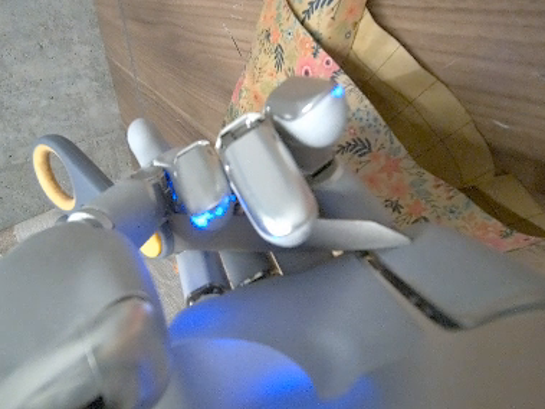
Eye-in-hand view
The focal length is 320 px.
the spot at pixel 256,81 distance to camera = 0.223 m
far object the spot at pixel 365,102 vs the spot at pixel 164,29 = the spot at pixel 164,29
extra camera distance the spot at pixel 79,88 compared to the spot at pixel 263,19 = 0.535 m
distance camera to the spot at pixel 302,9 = 0.179 m
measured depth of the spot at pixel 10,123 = 0.675 m
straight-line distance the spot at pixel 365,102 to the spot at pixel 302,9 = 0.062 m
